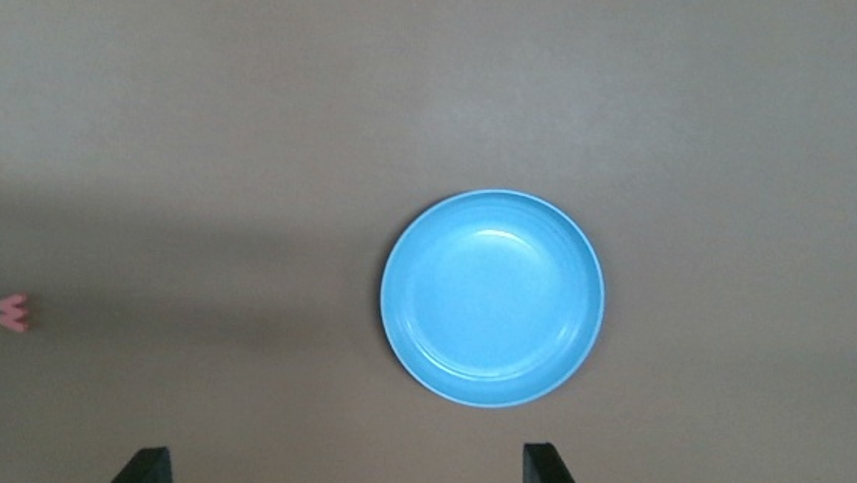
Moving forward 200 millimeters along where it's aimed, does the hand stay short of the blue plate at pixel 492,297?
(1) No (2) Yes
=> 2
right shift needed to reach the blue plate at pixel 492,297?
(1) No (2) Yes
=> 2
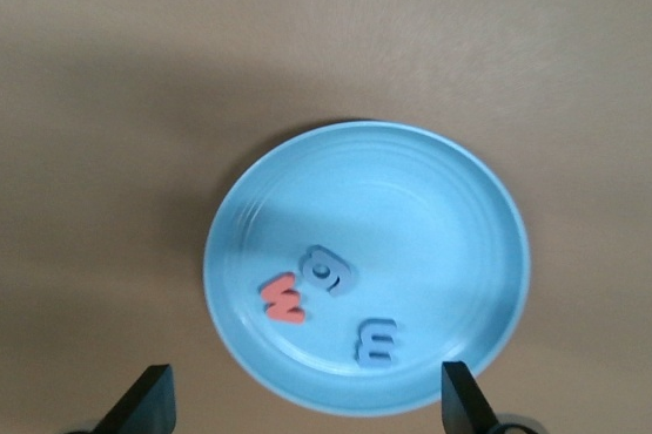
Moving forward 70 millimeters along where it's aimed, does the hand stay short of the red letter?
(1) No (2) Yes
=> 2
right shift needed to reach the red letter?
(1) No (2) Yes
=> 1
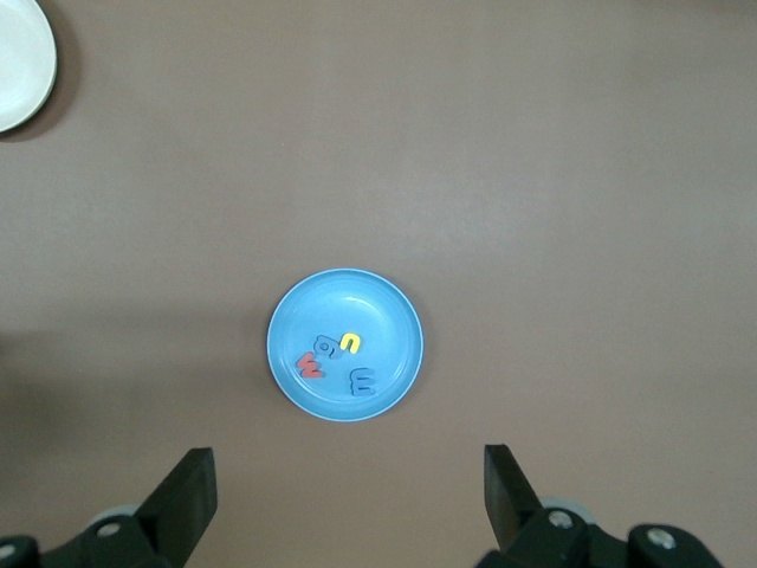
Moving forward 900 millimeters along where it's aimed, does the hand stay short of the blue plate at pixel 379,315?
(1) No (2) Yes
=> 1
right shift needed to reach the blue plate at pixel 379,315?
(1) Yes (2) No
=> 1
